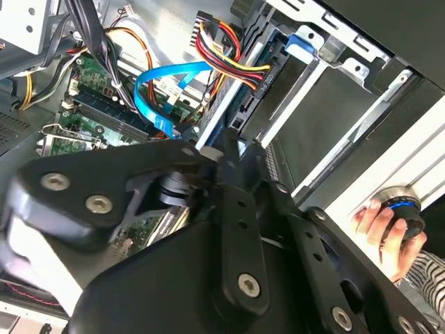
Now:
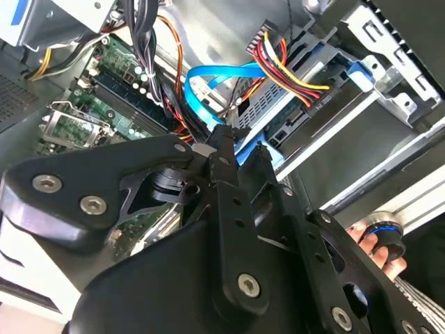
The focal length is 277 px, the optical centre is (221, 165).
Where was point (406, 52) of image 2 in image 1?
[335, 15]
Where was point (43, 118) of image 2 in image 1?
[38, 143]
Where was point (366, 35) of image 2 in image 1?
[288, 5]
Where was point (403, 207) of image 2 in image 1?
[416, 180]
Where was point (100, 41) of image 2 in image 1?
[74, 62]
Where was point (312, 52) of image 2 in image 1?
[261, 33]
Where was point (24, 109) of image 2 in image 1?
[16, 136]
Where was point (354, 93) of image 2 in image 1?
[300, 67]
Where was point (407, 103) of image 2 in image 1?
[358, 67]
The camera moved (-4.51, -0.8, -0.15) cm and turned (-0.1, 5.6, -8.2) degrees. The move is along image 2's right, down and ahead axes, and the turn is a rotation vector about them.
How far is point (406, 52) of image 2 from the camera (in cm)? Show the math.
Match in image 1: (335, 15)
Lens distortion: small
With the camera's turn undone = (335, 15) rotated by (0.1, -5.6, 8.2) degrees = (324, 35)
Parallax in x = 324 - 406 = -82 px
Pixels from centre = 324 - 221 = 103 px
Depth = (focal length * move right - pixels from centre * move ahead) / parallax = (277 * (-4.51) - 103 * (-0.15)) / (-82) = (-1249.27 - (-15.45)) / (-82) = -1233.82 / (-82) = 15.0 cm
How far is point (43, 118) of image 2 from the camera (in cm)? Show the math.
Match in image 1: (38, 143)
Lens distortion: small
With the camera's turn undone = (38, 143) rotated by (0.1, -5.6, 8.2) degrees = (2, 111)
Parallax in x = 2 - 43 = -41 px
Pixels from centre = 2 - 221 = -219 px
Depth = (focal length * move right - pixels from centre * move ahead) / parallax = (277 * (-4.51) - (-219) * (-0.15)) / (-41) = (-1249.27 - 32.85) / (-41) = -1282.12 / (-41) = 31.3 cm
